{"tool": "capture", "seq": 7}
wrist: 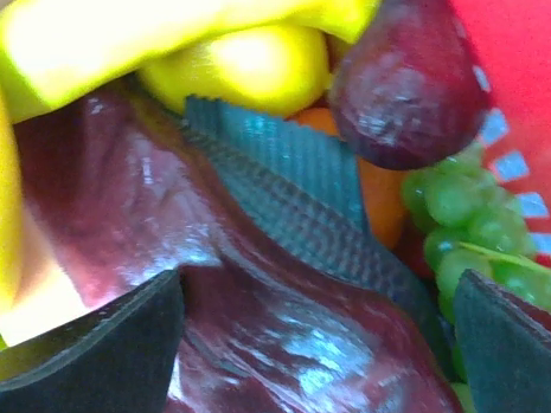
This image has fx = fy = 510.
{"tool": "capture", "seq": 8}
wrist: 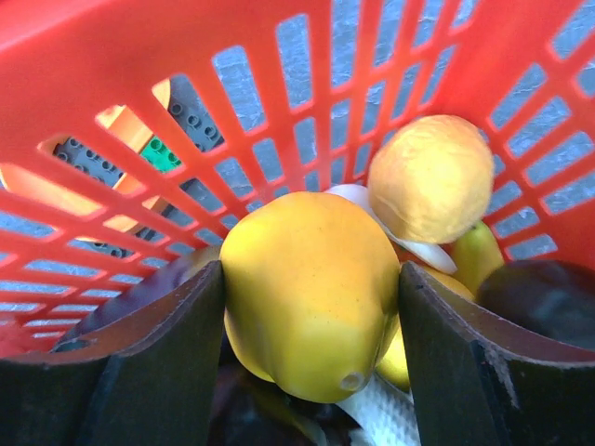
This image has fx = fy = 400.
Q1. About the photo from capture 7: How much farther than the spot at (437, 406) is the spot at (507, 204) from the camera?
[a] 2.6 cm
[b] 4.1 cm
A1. b

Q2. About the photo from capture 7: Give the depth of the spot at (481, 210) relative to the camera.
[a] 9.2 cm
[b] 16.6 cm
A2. b

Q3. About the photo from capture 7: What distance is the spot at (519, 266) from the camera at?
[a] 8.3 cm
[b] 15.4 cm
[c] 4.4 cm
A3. b

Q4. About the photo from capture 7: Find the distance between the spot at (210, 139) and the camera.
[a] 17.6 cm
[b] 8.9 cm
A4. a

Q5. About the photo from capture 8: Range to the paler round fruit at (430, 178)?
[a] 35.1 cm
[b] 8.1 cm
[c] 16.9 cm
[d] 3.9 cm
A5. c

